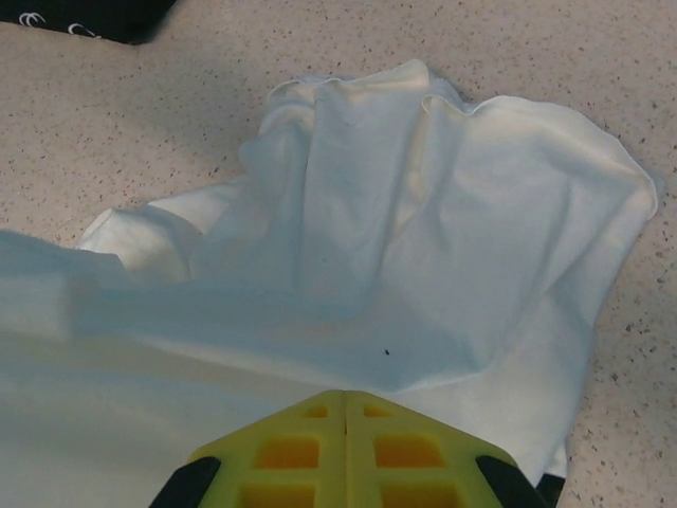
Horizontally in the image, the cloth seen at [417, 248] is, relative to the black garment seen at [128, 21], to the right.
Toward the black garment seen at [128, 21], the cloth seen at [417, 248] must move in the image in this vertical direction: up.
The depth of the black garment seen at [128, 21] relative to the cloth seen at [417, 248], from the camera's perspective: farther.
